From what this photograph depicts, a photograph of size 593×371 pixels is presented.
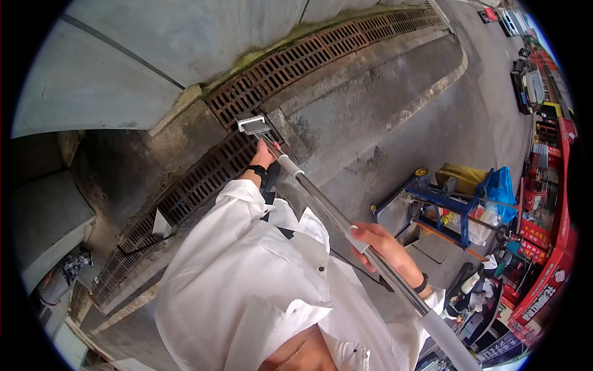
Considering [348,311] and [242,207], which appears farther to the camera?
[242,207]

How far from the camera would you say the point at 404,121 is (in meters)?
1.735

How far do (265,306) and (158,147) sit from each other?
5.656 ft

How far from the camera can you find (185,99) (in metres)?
1.187

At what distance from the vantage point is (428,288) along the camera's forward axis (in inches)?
11.52

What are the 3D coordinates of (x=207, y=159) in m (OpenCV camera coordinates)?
(-0.754, -0.224, 1.523)

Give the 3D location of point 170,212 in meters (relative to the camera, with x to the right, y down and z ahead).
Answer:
(-1.210, 0.264, 1.550)

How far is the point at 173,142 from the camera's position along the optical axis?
135.6 centimetres

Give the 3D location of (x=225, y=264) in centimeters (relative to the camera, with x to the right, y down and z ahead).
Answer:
(-9.3, 10.7, 22.8)

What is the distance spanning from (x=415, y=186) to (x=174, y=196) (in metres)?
2.457

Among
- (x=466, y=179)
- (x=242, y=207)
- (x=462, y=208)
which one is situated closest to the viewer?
(x=242, y=207)

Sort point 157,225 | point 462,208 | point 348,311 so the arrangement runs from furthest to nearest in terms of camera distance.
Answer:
point 157,225 > point 462,208 > point 348,311

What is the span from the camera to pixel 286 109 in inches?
59.22

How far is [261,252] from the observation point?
11.06 inches

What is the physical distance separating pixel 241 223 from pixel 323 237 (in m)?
0.318

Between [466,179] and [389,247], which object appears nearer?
[389,247]

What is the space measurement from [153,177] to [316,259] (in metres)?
1.744

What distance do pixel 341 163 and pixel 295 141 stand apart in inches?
18.83

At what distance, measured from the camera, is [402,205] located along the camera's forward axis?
1.831 m

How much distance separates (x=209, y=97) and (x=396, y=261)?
171.7 centimetres

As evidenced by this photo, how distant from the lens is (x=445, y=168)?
1624mm

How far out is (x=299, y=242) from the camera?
1.397 ft

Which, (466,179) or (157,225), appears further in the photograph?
(157,225)
